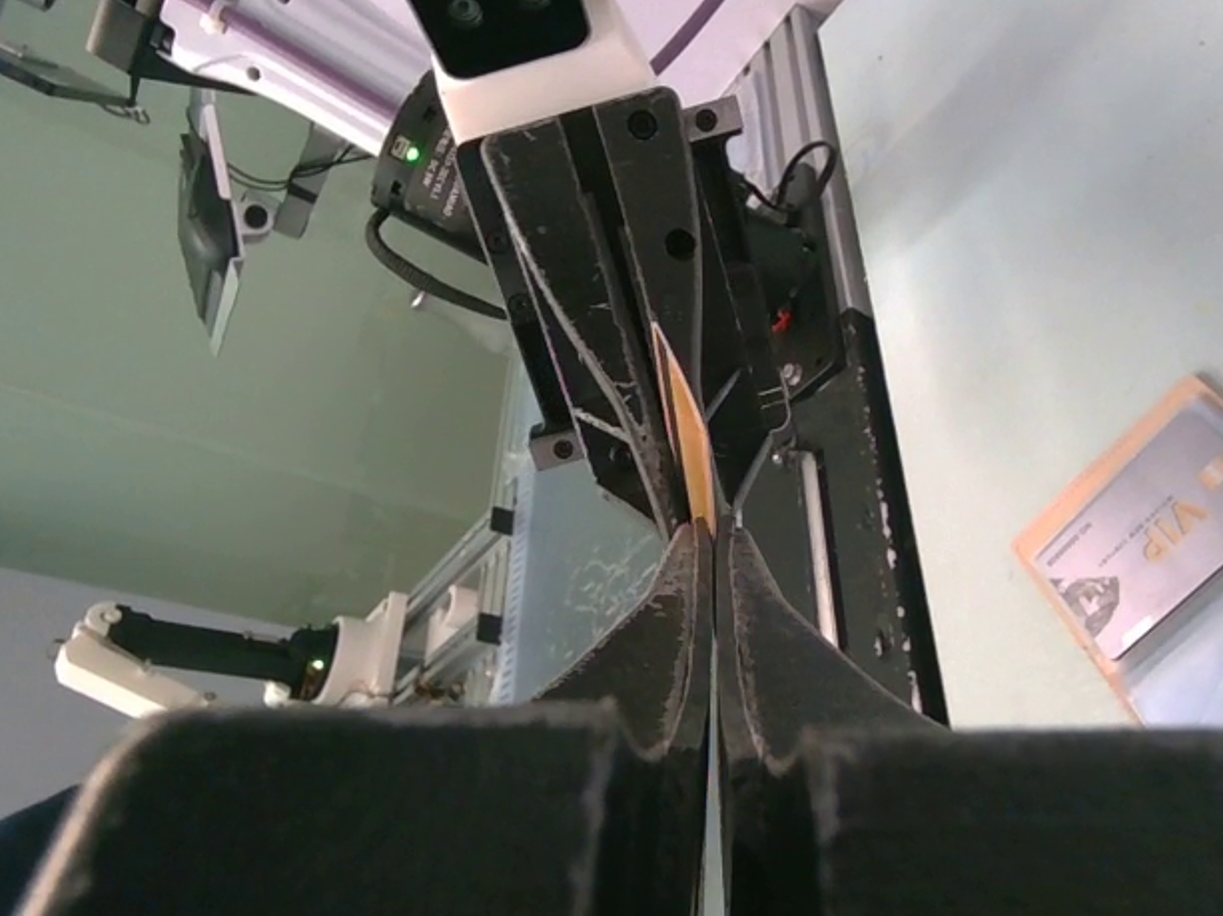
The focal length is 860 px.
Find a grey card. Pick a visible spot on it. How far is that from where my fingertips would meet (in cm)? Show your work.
Where the fingertips would meet: pixel (716, 535), depth ~ 14.9 cm
Grey card: pixel (1192, 501), depth ~ 31.9 cm
Forward = object depth - fingertip depth = 31.9 - 14.9 = 17.0 cm
Right of the fingertips ~ 17.6 cm
Down from the fingertips ~ 0.7 cm
Distance = sqrt(forward**2 + right**2 + down**2) = sqrt(17.0**2 + 17.6**2 + 0.7**2) = 24.5 cm
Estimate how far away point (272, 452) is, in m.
1.650
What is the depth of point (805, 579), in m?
0.497
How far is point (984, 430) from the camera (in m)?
0.425
